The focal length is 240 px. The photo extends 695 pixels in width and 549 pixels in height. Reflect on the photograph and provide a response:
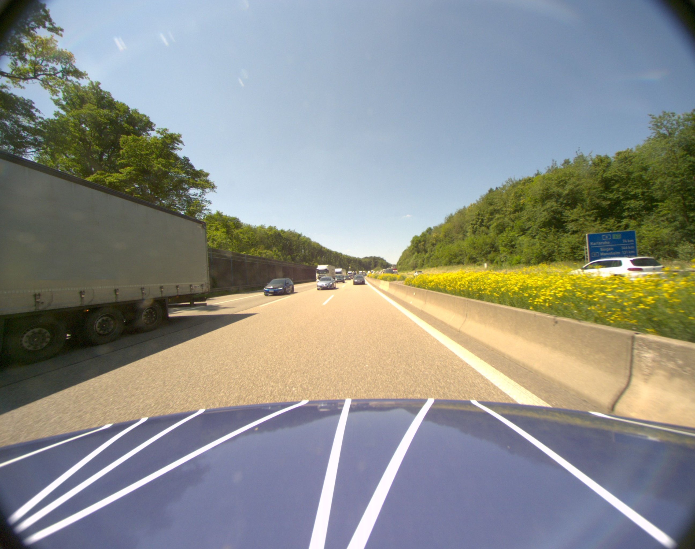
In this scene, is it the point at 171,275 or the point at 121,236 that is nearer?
the point at 121,236

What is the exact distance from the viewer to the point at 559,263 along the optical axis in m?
33.4

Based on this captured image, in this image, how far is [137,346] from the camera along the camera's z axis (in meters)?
6.39

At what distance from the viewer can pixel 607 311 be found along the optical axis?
3046mm

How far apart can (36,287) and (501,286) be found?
9.76 metres

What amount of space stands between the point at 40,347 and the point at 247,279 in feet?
96.5

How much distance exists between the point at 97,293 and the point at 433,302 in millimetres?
9423

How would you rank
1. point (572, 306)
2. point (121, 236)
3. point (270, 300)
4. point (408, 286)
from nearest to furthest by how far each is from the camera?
point (572, 306), point (121, 236), point (408, 286), point (270, 300)

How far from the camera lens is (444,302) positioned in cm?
741

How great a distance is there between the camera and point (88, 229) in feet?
19.3

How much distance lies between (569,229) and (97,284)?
161 feet

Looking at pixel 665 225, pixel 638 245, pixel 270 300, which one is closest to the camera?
pixel 270 300

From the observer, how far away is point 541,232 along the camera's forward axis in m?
44.5

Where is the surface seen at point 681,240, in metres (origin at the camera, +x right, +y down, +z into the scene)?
(35.13, -3.89, 25.80)

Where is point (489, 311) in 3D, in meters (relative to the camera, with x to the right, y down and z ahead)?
(2.99, 0.72, 5.20)

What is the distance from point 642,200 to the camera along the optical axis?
33383mm

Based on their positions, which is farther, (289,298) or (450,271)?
(450,271)

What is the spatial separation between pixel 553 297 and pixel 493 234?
187 feet

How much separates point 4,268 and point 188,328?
15.1 feet

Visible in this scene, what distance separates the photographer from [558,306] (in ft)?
12.3

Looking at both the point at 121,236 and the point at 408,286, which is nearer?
the point at 121,236

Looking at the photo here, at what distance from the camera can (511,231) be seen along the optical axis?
162ft

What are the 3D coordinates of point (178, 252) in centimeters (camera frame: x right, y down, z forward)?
(-612, -89, 877)
